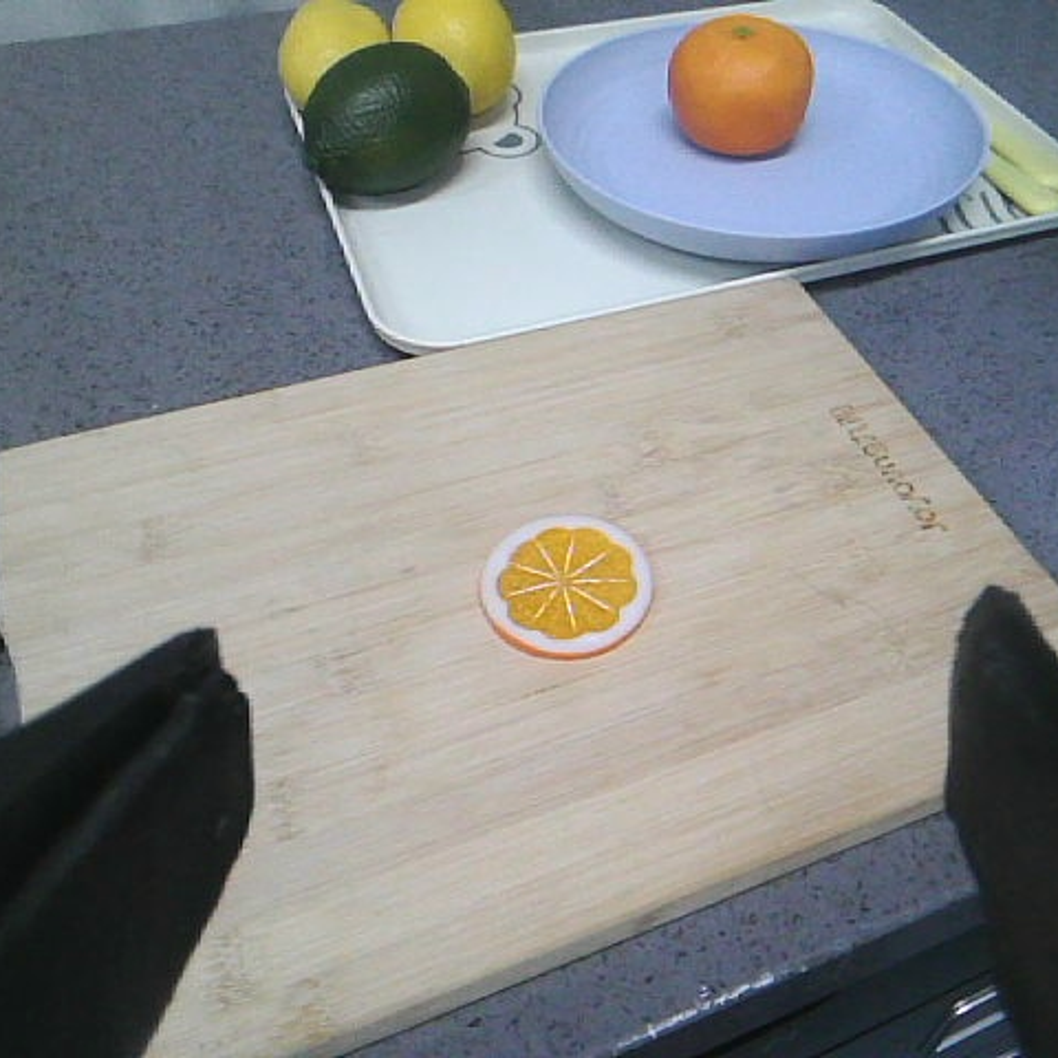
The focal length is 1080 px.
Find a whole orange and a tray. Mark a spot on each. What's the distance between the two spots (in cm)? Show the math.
Whole orange: at (741, 67), depth ≈ 52.5 cm
Tray: at (481, 254), depth ≈ 50.7 cm
Difference across the image ≈ 15.5 cm
Depth difference = 52.5 − 50.7 = 1.8 cm
Distance = √(difference across the image² + depth difference²) = √(15.5² + 1.8²) = 15.6 cm
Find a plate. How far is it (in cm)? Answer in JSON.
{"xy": [887, 148], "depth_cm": 57.9}
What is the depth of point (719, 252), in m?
0.487
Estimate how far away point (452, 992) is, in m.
0.273
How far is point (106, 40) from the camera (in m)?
0.641
